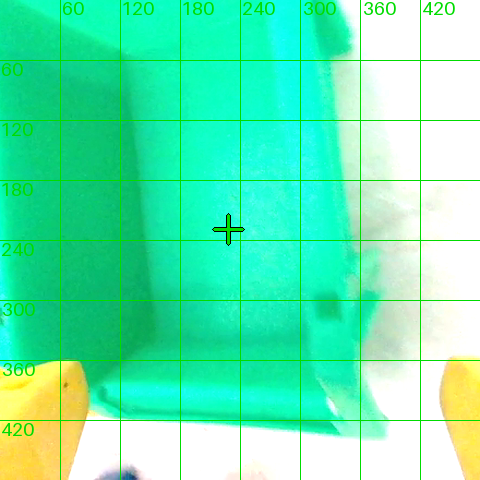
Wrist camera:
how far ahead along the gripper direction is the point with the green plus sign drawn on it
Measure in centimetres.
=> 10cm
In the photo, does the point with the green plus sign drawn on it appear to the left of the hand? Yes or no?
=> yes
